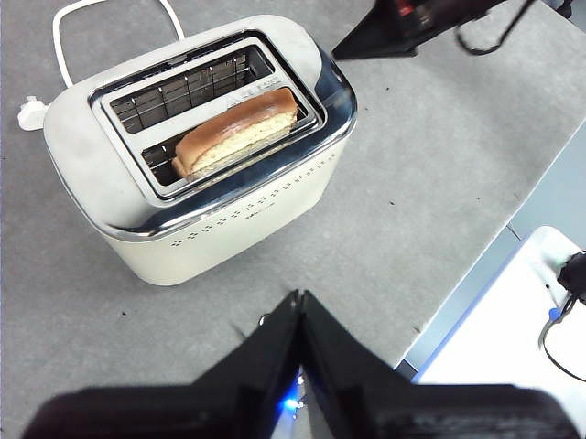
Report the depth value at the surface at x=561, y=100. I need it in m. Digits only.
0.670
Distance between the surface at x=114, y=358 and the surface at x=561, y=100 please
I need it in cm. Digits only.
73.7
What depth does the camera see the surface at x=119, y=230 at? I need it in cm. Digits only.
30.2
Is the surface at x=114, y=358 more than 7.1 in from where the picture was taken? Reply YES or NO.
YES
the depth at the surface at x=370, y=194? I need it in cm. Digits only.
55.4
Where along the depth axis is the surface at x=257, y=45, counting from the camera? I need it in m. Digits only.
0.387
